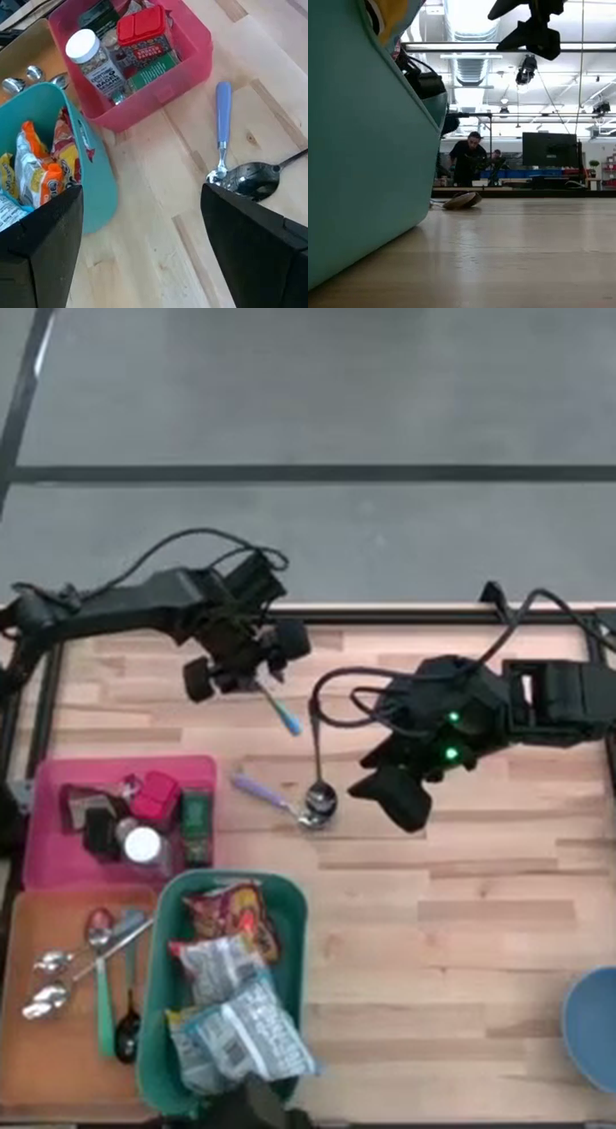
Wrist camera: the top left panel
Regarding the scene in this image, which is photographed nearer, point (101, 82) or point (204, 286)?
point (204, 286)

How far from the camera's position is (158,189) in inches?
14.54

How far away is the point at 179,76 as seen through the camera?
36.4 cm

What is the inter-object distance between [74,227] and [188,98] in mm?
332

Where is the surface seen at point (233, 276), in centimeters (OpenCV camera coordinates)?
(2.6, 4.1, 9.6)

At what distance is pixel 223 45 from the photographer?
1.332 feet

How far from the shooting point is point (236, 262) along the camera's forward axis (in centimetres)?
9.4

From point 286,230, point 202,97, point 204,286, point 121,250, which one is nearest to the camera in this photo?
point 286,230

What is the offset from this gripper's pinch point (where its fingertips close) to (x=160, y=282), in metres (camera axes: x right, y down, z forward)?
(0.009, 0.133, 0.222)

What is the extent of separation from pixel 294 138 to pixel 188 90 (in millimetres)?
147

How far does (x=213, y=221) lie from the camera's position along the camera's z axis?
0.361 feet

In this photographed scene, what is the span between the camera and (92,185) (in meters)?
0.30

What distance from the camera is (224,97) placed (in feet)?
1.22

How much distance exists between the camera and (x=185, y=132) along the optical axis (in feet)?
1.26

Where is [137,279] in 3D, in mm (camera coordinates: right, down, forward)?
(-21, 154, 341)

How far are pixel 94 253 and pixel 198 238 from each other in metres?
0.14

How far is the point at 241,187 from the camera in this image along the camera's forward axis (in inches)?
12.42

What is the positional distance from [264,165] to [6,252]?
1.010ft

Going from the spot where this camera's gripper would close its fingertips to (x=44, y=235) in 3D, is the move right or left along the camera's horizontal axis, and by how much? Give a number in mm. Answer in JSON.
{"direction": "left", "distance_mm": 25}

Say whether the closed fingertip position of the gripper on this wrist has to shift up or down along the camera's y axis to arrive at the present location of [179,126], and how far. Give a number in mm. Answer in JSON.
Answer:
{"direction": "up", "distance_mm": 56}

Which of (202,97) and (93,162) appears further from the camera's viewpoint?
(202,97)

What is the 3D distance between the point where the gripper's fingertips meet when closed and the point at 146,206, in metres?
0.26

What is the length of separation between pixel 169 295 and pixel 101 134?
0.24 metres

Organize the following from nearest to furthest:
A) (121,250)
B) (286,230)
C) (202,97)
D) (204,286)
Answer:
(286,230), (204,286), (121,250), (202,97)

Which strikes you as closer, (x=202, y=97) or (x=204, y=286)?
(x=204, y=286)

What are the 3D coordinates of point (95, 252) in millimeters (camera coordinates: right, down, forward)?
(-79, 133, 370)

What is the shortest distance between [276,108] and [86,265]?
1.030ft
